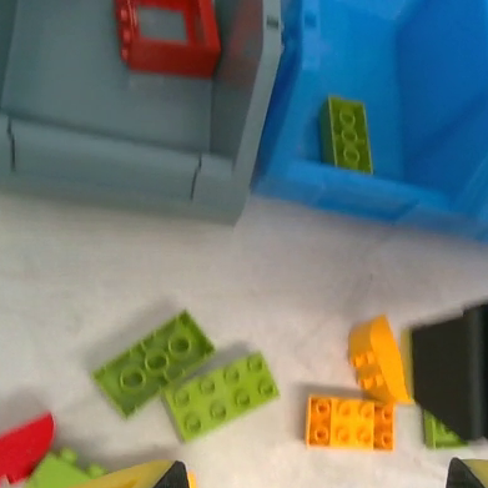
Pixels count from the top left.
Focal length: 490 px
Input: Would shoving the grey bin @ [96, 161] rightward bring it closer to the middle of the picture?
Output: yes
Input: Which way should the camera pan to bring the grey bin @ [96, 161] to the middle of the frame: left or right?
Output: left
